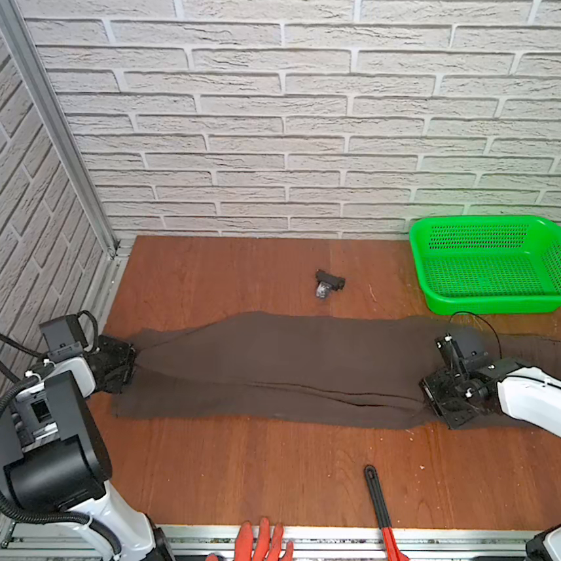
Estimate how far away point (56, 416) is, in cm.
52.5
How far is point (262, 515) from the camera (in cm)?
81.7
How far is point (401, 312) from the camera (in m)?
1.113
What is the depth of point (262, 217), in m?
1.231
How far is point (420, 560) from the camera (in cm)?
78.9
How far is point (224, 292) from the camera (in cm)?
114.3
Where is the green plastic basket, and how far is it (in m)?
(518, 264), 1.219 m
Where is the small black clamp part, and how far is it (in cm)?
(325, 283), 113.9 cm
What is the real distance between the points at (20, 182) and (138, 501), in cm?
62.9
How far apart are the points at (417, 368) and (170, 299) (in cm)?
59.4
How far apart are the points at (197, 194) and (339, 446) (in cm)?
68.6
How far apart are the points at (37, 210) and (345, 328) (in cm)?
68.8
